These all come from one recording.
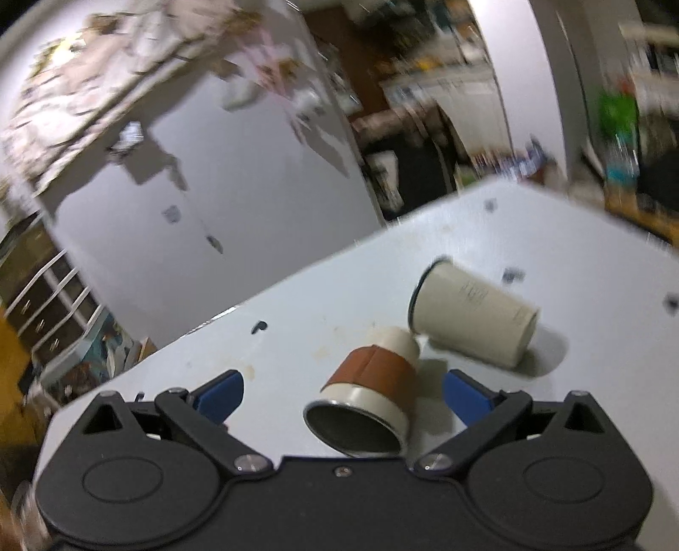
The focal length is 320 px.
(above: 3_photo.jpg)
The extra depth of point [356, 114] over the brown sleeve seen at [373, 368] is 260.2 centimeters.
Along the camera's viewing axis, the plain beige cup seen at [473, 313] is 25.3 centimeters out.
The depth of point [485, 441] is 6.2 centimeters.
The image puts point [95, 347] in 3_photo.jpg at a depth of 85.5 centimeters.
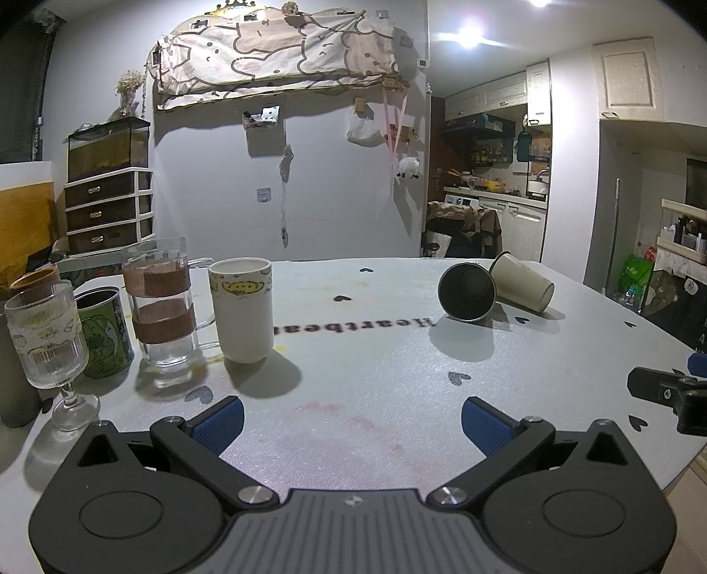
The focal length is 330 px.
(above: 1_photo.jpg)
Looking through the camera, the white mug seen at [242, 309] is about 30.4 centimeters away.
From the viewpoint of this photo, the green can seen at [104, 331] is 28.0 centimeters away.
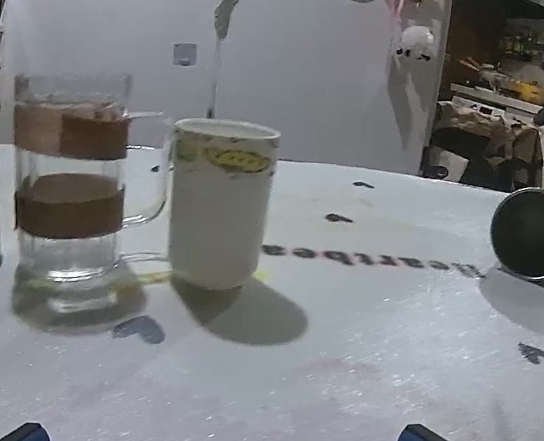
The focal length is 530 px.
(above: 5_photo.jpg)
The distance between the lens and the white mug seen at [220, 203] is 30.8 centimeters.
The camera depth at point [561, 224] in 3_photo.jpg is 38.0 centimeters.
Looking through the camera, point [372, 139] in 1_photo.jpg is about 117.8 centimeters away.
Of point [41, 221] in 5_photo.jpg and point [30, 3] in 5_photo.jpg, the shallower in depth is point [41, 221] in 5_photo.jpg.
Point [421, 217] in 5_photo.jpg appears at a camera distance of 58.7 centimeters.
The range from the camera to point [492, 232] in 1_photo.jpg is 151.2 centimeters.
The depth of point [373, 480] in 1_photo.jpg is 20.8 centimeters.
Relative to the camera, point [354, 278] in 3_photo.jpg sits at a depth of 47.1 centimeters.
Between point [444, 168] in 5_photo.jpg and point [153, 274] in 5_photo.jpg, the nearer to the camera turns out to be point [153, 274] in 5_photo.jpg.
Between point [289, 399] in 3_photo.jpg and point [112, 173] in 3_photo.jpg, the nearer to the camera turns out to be point [289, 399] in 3_photo.jpg.
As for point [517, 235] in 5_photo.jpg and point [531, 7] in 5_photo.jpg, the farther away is point [531, 7] in 5_photo.jpg.
